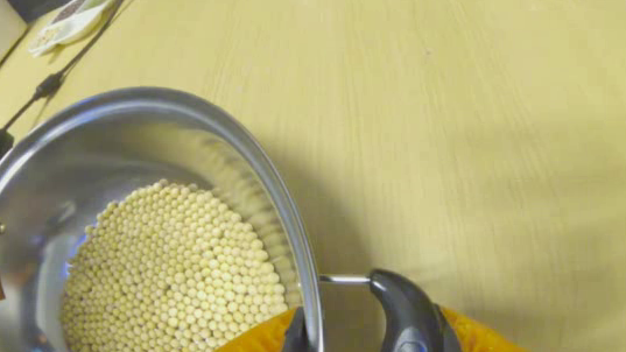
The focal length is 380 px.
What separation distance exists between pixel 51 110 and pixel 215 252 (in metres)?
0.342

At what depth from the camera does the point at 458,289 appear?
0.598 ft

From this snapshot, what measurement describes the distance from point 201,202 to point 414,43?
0.716 feet

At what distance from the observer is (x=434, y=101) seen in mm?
251

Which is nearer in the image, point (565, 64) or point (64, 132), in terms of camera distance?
point (64, 132)

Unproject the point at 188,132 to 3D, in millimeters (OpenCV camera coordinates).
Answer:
(-66, -25, 189)

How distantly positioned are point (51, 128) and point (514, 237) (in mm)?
301

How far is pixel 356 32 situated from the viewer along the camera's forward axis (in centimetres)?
31.2

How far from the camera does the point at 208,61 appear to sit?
1.118 feet

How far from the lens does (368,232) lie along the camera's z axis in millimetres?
214

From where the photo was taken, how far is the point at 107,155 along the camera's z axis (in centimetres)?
23.0

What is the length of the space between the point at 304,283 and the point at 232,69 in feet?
0.844

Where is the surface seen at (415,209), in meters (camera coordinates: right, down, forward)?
(0.060, 0.023, 0.214)

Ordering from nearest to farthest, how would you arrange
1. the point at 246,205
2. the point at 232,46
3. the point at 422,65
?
the point at 246,205
the point at 422,65
the point at 232,46

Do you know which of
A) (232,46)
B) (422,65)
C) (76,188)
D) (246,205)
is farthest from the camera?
(232,46)

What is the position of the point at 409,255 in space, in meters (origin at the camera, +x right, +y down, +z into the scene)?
(0.053, 0.051, 0.200)

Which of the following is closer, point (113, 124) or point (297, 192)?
point (113, 124)

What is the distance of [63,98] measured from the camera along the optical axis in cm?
38.3

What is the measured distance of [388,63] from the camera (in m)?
0.282

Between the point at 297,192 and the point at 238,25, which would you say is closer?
the point at 297,192

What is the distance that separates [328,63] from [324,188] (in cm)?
12.9

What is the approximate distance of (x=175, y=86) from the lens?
0.333m

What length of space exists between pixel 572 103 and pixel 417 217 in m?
0.153
